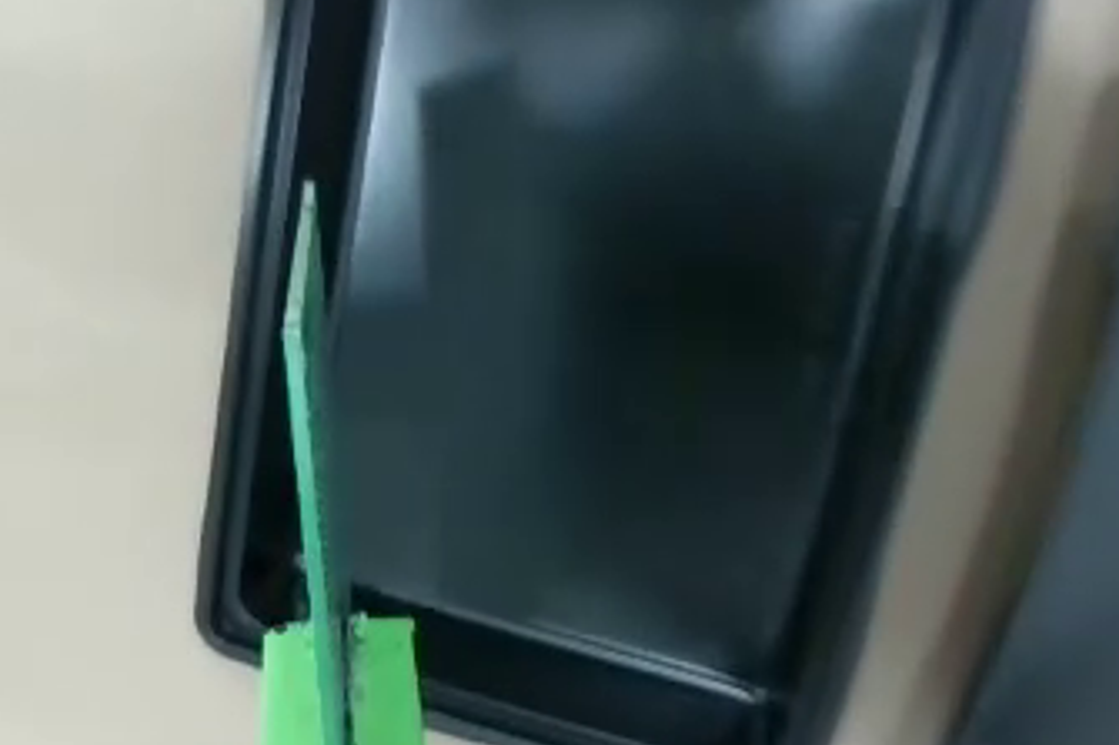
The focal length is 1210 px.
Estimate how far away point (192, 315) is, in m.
0.280
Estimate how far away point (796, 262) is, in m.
0.232
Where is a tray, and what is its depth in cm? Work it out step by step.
Pixel: (643, 98)
Edge pixels: (246, 223), (931, 360)
Size in the image = sqrt((931 - 246)**2 + (360 - 223)**2) = 699 px
Physical size ~ 13.2 cm
Distance from the camera = focal length * physical size / size in the image = 1210 * 13.2 / 699 = 22.8 cm
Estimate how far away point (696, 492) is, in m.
0.251
